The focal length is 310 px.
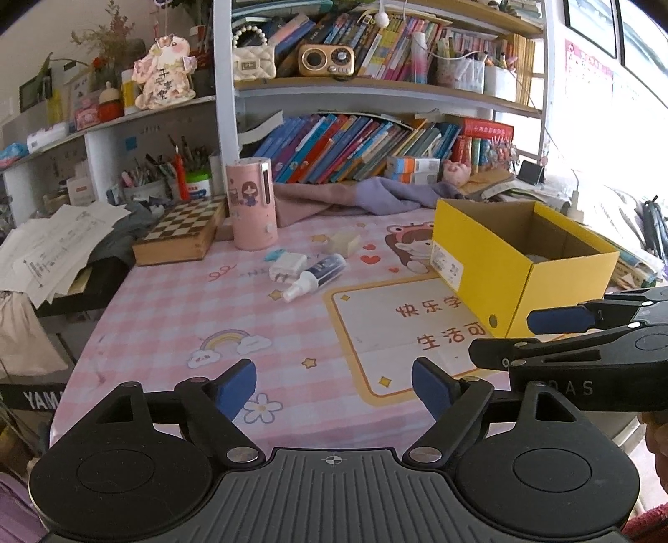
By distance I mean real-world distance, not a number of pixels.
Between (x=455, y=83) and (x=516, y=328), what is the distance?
26.50 inches

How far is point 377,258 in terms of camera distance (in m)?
0.545

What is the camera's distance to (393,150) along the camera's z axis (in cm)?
80.9

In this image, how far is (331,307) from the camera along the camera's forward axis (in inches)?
16.76

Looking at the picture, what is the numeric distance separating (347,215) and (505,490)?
71.0 centimetres

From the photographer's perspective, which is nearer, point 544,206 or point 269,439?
point 269,439

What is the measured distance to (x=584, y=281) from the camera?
1.094 ft

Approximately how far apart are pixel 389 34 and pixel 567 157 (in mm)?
1140

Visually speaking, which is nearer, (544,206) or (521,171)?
(544,206)

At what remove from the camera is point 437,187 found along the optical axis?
80.5 cm

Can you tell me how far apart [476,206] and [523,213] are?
0.125 metres

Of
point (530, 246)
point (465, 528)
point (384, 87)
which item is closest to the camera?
point (465, 528)

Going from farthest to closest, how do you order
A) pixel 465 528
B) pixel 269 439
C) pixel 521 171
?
1. pixel 521 171
2. pixel 269 439
3. pixel 465 528

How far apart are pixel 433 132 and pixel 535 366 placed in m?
0.885

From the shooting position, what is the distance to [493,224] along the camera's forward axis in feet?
1.659

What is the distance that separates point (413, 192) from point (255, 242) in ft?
1.448

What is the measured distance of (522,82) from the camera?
2.335ft

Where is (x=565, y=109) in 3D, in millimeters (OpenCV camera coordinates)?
(1105, -860, 1002)

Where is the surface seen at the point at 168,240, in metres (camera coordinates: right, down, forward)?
(-0.310, -0.089, 0.517)

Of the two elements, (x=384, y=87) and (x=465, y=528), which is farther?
(x=384, y=87)

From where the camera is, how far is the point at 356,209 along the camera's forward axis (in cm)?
73.5

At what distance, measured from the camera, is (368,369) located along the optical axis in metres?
0.332

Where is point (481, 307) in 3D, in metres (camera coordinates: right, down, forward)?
(0.197, 0.026, 0.389)
